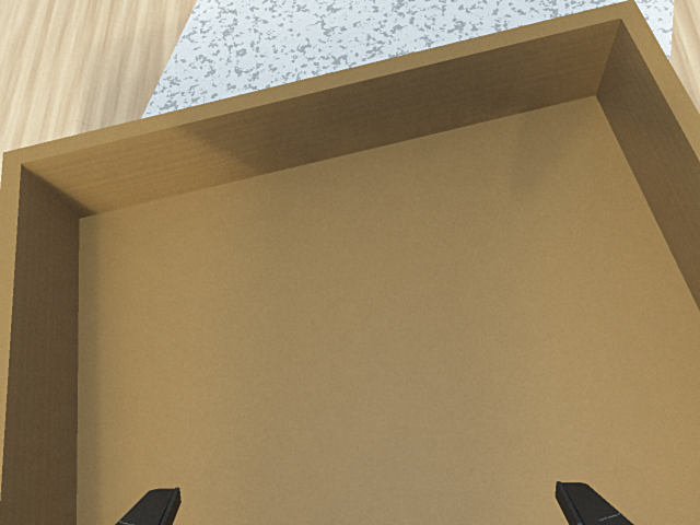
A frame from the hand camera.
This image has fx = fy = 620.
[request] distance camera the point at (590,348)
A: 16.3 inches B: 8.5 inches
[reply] B: 8.5 inches
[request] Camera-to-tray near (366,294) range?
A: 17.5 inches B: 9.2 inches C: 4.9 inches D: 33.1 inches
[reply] B: 9.2 inches
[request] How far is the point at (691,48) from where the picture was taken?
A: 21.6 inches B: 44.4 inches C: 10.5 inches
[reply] C: 10.5 inches
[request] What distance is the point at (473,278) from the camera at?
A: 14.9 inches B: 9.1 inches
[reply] B: 9.1 inches
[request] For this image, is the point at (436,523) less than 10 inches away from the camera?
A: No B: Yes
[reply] B: Yes
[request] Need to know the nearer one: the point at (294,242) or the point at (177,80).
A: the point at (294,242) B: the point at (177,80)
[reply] A: the point at (294,242)
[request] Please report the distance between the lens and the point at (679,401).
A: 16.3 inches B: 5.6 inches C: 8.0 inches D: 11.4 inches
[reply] C: 8.0 inches
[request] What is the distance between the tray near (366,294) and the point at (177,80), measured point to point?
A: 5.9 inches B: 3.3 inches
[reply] A: 5.9 inches
